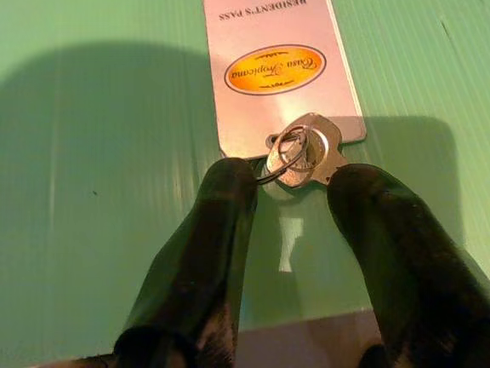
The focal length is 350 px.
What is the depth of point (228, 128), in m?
0.119
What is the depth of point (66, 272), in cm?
11.4
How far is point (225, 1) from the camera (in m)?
0.139
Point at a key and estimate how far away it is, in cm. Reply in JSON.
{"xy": [301, 156], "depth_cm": 10.7}
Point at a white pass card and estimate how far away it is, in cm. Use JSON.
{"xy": [277, 65], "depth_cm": 12.4}
